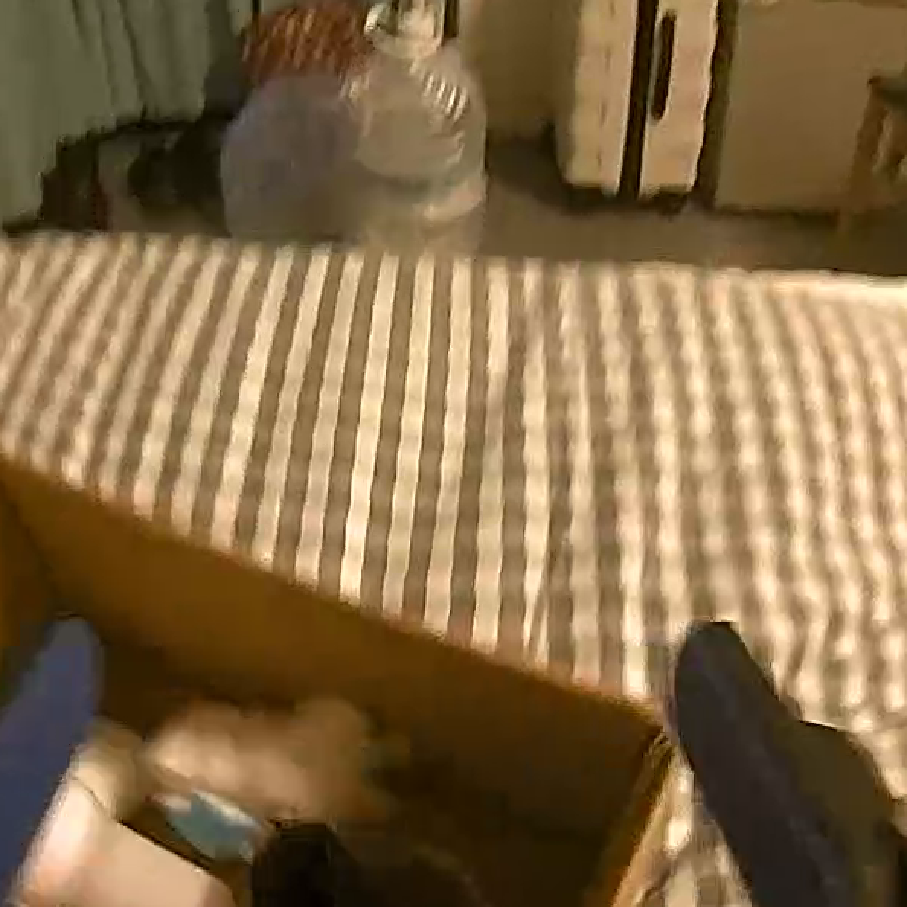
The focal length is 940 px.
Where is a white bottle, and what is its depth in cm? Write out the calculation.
Pixel: (415, 93)
Endpoints: (354, 124), (484, 123)
Size in the image = sqrt((484 - 354)^2 + (124 - 123)^2) = 130 px
Real size: about 22.8 cm
Distance = focal length * real size / size in the image = 940 * 22.8 / 130 = 164.9 cm
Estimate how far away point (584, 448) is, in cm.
37.4
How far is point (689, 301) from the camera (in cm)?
43.3
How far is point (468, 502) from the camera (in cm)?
36.7
